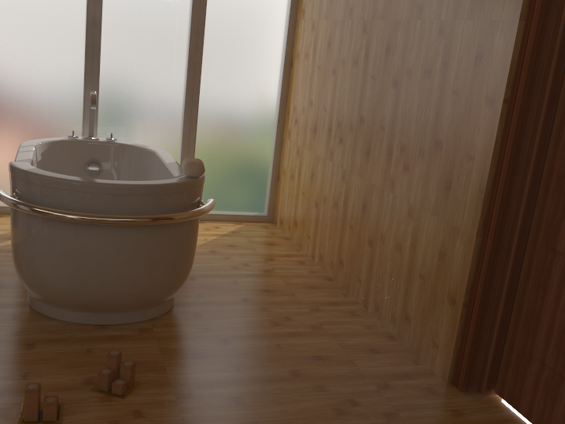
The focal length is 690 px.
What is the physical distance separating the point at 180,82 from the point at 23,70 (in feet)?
3.39

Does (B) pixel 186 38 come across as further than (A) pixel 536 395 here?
Yes

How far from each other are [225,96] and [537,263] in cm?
291

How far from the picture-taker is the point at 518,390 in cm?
273

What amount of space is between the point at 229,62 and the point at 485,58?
2504mm

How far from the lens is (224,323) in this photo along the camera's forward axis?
3.30 metres

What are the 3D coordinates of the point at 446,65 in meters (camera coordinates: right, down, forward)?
(0.71, -0.63, 3.05)

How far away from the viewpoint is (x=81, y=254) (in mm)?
2880

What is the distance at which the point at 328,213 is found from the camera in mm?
4268

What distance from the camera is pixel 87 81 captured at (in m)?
4.65

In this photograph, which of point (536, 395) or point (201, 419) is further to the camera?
point (536, 395)

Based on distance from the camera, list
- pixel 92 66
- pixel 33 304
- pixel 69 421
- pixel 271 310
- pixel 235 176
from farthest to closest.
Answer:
pixel 235 176 → pixel 92 66 → pixel 271 310 → pixel 33 304 → pixel 69 421

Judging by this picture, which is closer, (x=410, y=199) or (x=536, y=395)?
(x=536, y=395)

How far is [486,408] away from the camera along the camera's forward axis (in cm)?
276

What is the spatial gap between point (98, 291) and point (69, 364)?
1.17 feet

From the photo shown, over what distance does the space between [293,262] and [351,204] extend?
65 centimetres

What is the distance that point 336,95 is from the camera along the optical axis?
421 cm

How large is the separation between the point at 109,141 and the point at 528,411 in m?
2.99

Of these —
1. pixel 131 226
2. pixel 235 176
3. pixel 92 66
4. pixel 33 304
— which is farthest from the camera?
pixel 235 176

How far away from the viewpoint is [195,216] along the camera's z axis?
9.91 ft

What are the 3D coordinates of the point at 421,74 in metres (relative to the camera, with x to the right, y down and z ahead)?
(0.64, -0.64, 3.26)

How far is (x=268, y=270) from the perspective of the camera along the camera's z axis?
4.16 meters

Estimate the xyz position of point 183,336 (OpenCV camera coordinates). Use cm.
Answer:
(-45, 56, 310)
